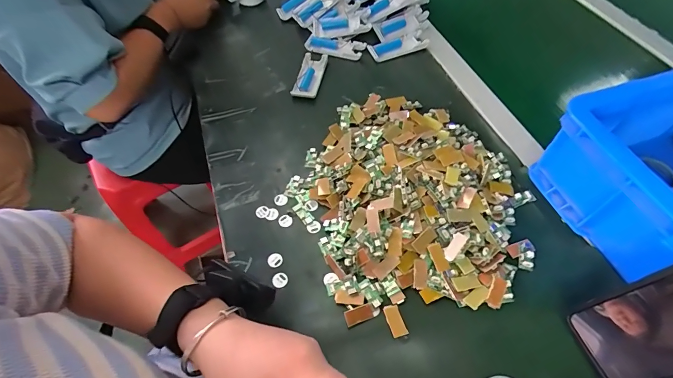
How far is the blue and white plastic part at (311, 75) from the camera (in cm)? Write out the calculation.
Endpoints: (310, 52), (295, 96)
Physical size ≈ 7.8 cm
Size in the image = √((310 - 295)² + (96 - 52)²) = 46 px
Focal length ≈ 340 px
Distance from the camera = focal length × physical size / size in the image = 340 × 7.8 / 46 = 57.7 cm
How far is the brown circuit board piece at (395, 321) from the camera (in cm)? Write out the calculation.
Endpoints: (388, 305), (402, 336)
Physical size ≈ 3.5 cm
Size in the image = √((402 - 388)² + (336 - 305)²) = 34 px
Distance from the camera = focal length × physical size / size in the image = 340 × 3.5 / 34 = 35.0 cm
